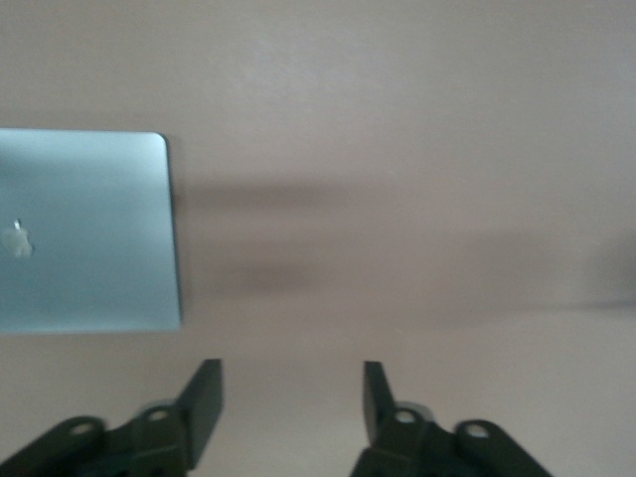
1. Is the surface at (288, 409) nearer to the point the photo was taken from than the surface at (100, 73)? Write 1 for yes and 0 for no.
0
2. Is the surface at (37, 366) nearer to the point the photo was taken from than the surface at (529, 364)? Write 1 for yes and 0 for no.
1
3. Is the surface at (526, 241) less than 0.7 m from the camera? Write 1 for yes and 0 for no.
1
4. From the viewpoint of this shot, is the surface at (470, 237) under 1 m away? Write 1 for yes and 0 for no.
1
